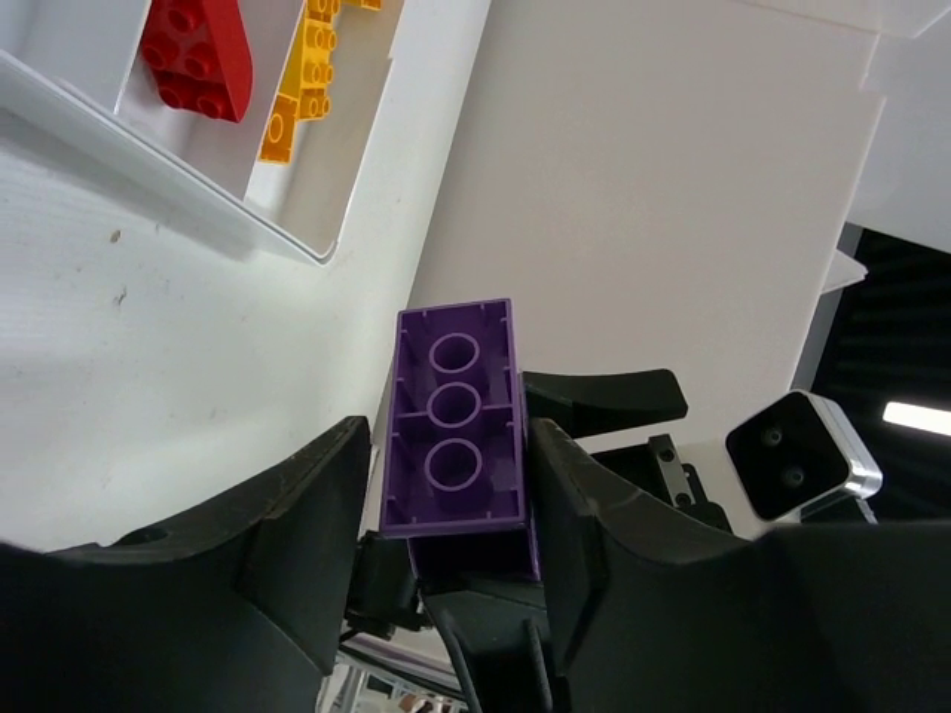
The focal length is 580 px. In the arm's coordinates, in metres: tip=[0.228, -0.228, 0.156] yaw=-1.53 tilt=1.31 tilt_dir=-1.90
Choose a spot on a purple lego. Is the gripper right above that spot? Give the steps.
Purple lego: pixel (453, 482)
Going straight down, the gripper lands: left of the image
Gap right in the image ≈ -0.015 m (measured in the arm's xy plane; from this camera angle, the point appears right of the landing spot)
Gap up in the image ≈ 0.010 m
Image right, in the arm's axes = (cos(yaw), sin(yaw)) = (cos(-1.53), sin(-1.53)) = (0.041, -0.999)
Image up, in the arm's axes = (-sin(yaw), cos(yaw)) = (0.999, 0.041)
Move = gap right · image right + gap up · image up = -0.015 · (0.041, -0.999) + 0.010 · (0.999, 0.041) = (0.009, 0.015) m
Goal = tip + move = (0.228, -0.228) + (0.009, 0.015) = (0.237, -0.213) m
Length of the move = √(0.009² + 0.015²) = 0.017 m
Lined up (within 0.02 m)? 0.017 < 0.02, so yes
